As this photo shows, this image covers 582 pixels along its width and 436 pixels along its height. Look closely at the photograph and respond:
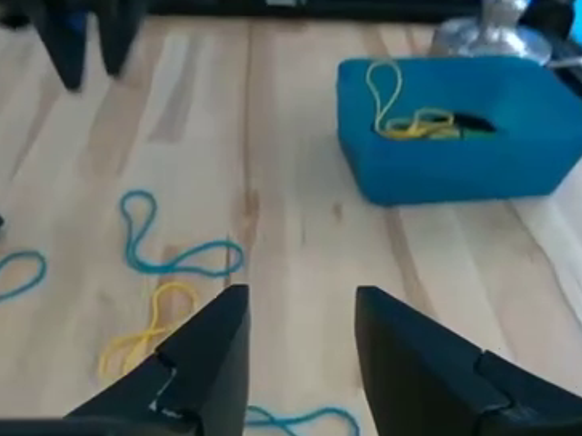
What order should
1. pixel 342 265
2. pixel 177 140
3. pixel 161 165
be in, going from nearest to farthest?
pixel 342 265 → pixel 161 165 → pixel 177 140

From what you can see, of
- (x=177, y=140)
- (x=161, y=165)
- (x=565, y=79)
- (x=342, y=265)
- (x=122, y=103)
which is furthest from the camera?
(x=565, y=79)

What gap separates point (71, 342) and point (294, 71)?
1.259ft

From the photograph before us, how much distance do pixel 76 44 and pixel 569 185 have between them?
406 mm

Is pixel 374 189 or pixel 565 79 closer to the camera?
pixel 374 189

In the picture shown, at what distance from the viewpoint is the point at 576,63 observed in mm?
584

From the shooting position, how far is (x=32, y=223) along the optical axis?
0.372 meters

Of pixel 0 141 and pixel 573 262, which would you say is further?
pixel 0 141

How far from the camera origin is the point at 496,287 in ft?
1.182

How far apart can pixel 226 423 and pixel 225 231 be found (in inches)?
12.26

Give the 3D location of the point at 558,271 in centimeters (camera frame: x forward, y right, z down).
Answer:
(37.6, 18.8, 3.8)

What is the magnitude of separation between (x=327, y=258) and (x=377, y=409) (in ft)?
0.901

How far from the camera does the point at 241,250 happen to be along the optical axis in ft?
1.205

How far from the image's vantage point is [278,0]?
67.0 centimetres

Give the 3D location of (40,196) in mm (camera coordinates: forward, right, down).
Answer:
(395, -194, -17)

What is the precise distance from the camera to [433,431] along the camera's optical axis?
0.238ft

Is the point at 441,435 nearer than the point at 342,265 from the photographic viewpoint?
Yes

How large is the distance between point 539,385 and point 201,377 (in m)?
0.043

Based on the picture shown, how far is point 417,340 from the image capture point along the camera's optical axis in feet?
0.264

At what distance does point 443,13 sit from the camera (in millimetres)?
688

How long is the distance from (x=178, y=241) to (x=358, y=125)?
16.0 centimetres

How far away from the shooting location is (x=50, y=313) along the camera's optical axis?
0.315 meters

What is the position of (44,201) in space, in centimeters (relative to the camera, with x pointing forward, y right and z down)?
(39.1, -18.9, -1.3)
